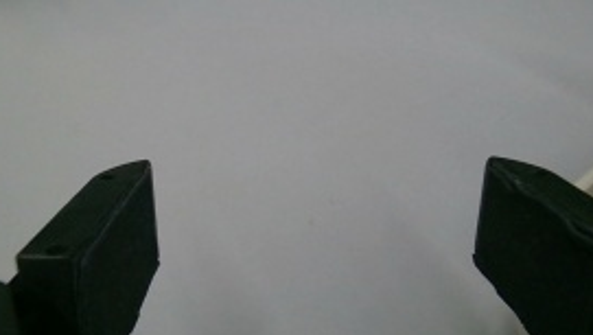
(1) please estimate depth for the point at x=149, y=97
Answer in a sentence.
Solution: The point at x=149, y=97 has a depth from the camera of 0.235 m.
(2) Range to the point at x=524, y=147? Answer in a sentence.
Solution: Measured from the camera, the point at x=524, y=147 is 0.220 m away.
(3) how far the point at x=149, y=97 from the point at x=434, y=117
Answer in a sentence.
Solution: The distance of the point at x=149, y=97 from the point at x=434, y=117 is about 0.140 m.
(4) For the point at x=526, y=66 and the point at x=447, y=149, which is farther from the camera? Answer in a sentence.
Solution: In this photo, of the point at x=526, y=66 and the point at x=447, y=149, the more distant one is the point at x=526, y=66.
